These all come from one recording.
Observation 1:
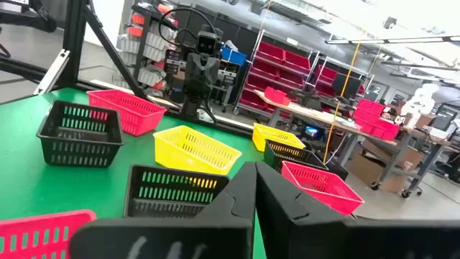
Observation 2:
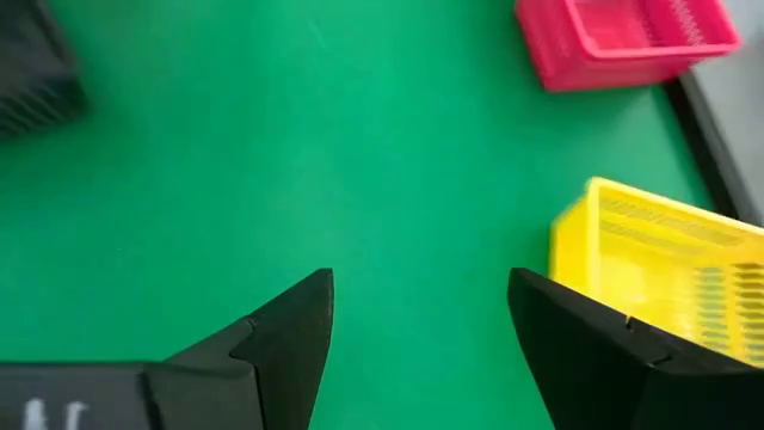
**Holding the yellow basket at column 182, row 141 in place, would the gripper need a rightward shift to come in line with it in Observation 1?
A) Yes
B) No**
B) No

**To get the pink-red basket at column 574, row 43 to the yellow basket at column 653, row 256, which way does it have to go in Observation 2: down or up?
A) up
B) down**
B) down

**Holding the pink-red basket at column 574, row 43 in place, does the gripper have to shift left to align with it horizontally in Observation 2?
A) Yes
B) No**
B) No

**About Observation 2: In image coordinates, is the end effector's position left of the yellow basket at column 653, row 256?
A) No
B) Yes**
B) Yes

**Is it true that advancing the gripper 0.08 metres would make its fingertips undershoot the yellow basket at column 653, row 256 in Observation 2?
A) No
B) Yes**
B) Yes

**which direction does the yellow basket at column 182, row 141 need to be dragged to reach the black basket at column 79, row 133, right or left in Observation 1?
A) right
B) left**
B) left

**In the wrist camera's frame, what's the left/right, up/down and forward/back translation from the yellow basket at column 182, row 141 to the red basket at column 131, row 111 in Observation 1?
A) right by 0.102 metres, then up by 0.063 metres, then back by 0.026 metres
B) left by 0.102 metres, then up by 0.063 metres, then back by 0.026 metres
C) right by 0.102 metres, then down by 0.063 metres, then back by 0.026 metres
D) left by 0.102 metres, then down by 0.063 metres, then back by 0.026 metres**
B) left by 0.102 metres, then up by 0.063 metres, then back by 0.026 metres

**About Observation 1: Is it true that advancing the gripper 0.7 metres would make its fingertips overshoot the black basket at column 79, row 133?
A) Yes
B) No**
A) Yes

